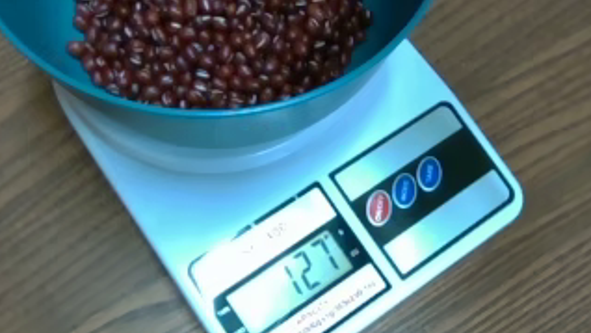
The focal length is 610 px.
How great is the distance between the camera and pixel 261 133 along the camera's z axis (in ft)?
0.689

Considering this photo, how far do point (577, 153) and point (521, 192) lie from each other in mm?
49

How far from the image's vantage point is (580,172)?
296mm

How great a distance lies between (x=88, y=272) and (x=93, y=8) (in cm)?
11.3

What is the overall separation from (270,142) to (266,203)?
3.7cm

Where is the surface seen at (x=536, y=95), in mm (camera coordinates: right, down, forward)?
(123, -35, 312)

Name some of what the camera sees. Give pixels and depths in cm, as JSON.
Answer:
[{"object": "scale", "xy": [446, 198], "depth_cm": 26.8}]

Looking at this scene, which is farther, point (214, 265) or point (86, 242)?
point (86, 242)

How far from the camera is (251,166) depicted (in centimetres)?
25.1

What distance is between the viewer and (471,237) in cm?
26.4

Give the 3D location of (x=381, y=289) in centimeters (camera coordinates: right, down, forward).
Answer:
(3.7, 5.2, 25.2)

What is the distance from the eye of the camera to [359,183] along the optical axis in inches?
10.42

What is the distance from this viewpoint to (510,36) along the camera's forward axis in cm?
32.5

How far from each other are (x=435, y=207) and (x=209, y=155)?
0.103m

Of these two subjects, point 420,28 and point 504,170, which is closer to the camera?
point 504,170

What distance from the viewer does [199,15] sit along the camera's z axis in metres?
0.247

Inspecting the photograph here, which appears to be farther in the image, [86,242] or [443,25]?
[443,25]

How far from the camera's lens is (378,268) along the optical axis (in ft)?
0.835
